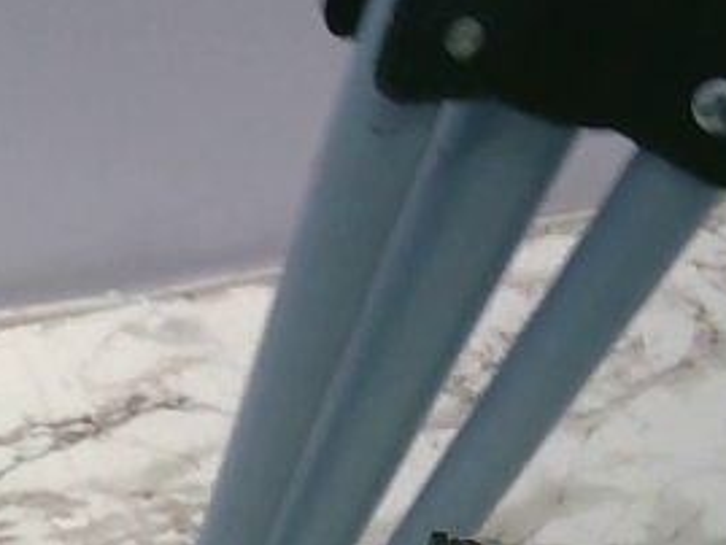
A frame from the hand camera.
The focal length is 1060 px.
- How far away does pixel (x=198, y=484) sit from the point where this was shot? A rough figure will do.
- 0.47 metres.
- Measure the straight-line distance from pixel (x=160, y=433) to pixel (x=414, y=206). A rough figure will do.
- 0.36 metres.
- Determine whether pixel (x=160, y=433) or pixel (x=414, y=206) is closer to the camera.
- Pixel (x=414, y=206).
